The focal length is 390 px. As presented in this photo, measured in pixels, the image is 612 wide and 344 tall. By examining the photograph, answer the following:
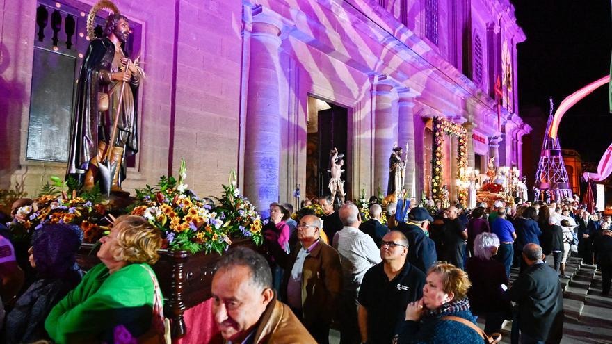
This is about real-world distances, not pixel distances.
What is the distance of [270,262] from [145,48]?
537cm

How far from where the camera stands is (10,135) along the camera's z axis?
6051mm

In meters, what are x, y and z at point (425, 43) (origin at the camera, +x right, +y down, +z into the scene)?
(5.47, -5.87, 17.95)

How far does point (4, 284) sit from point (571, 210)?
18.8 metres

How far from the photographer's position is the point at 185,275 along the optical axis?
3373 millimetres

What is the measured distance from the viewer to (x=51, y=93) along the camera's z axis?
6.95 m

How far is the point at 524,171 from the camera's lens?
41.3 m

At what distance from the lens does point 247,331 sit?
66.5 inches

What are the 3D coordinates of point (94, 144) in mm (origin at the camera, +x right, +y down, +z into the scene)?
(-2547, -326, 4734)

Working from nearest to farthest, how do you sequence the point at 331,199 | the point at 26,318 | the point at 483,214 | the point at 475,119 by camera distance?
the point at 26,318
the point at 483,214
the point at 331,199
the point at 475,119

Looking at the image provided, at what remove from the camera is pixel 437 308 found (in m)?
2.44

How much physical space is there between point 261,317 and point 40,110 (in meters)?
6.94

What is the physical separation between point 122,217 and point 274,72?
28.2 feet

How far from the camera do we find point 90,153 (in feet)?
15.5

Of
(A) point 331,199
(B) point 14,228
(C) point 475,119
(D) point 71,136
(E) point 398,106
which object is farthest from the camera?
(C) point 475,119

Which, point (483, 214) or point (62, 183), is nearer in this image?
point (62, 183)

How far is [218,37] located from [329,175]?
671cm

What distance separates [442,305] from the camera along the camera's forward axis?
2.44m

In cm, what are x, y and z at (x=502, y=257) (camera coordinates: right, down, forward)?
(413, 180, 827)

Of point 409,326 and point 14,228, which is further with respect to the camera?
point 14,228

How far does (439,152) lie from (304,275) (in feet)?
55.5

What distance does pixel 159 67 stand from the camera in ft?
27.0

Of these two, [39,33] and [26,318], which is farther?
[39,33]
